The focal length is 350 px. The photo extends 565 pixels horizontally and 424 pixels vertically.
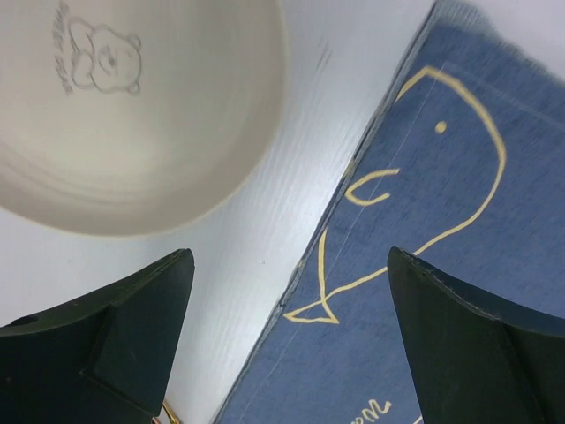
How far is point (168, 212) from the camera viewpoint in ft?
0.738

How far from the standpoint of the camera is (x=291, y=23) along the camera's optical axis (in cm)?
18.6

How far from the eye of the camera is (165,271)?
117 mm

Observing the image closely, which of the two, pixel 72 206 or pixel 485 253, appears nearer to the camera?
pixel 72 206

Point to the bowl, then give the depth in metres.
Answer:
(132, 115), 0.201 metres

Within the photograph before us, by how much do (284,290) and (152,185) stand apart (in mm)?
125

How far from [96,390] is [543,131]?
277 mm

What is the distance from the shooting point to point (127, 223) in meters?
0.219

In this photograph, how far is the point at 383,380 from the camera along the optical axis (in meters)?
0.331

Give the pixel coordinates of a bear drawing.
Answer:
(106, 62)

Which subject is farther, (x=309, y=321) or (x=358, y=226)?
(x=309, y=321)

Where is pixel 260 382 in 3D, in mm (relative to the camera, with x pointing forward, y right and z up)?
(317, -24, -157)

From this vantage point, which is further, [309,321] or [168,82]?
[309,321]

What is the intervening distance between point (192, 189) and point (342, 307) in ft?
0.505

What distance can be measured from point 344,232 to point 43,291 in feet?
0.742

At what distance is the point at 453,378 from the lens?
0.292 ft

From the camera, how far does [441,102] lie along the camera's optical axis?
0.213 meters

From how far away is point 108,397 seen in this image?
0.082 m

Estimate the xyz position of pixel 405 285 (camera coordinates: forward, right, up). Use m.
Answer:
(0.126, 0.043, -0.027)
